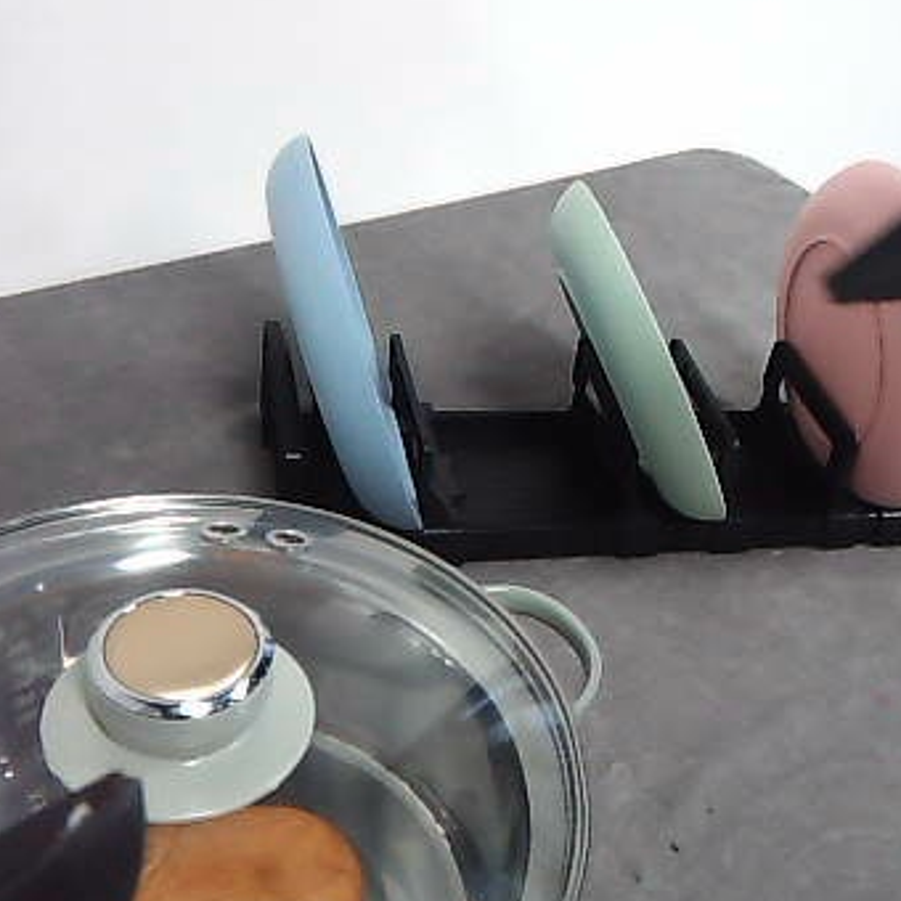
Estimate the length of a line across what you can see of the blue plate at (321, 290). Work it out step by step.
Actual span ≈ 3.3 cm
Edges: (299, 351), (370, 329)
Span in the image = √((370 − 299)² + (351 − 329)²) = 74 px
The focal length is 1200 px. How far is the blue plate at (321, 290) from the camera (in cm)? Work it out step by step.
Depth = focal length × actual span / span in the image = 1200 × 3.3 / 74 = 53.5 cm
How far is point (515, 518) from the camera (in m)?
0.683
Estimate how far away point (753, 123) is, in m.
1.244
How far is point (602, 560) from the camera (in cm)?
67.8
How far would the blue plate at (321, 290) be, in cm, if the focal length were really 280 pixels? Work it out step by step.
Depth = focal length × actual span / span in the image = 280 × 3.3 / 74 = 12.5 cm
